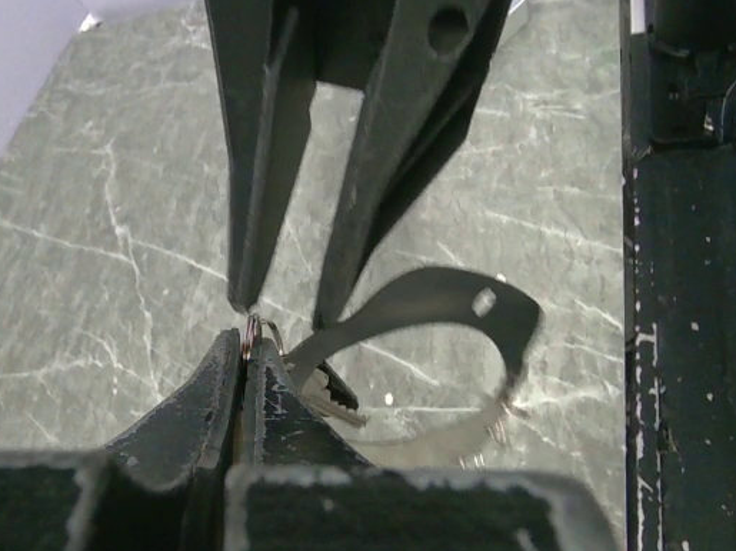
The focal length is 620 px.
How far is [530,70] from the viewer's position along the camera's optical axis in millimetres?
513

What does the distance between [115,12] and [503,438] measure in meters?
0.83

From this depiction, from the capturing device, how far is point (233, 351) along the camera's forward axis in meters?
0.13

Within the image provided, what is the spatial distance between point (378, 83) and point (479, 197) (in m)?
0.34

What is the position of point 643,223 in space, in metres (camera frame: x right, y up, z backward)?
(0.169, 0.033, -0.413)

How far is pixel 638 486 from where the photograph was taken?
33.8cm

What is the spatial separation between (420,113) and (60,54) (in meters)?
0.86

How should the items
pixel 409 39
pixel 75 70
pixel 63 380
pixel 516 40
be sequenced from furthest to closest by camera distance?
pixel 75 70 → pixel 516 40 → pixel 63 380 → pixel 409 39

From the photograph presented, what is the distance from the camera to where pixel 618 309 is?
39.0 centimetres

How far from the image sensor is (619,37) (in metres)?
0.50

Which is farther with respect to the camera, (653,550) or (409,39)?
(653,550)

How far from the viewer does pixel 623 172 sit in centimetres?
44.1

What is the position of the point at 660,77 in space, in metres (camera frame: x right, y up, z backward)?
(0.199, 0.136, -0.456)

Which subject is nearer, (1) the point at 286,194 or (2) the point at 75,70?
(1) the point at 286,194

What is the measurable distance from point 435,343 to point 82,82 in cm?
61.3

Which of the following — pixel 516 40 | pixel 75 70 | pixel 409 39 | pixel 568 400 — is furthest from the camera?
pixel 75 70

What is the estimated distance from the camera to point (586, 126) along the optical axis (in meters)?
0.47

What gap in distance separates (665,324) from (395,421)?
16.4 cm

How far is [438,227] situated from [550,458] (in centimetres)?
17.8

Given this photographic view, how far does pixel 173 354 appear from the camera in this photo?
474 mm

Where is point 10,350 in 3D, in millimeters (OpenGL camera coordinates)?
(-335, -71, -536)

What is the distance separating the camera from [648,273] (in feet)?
1.29
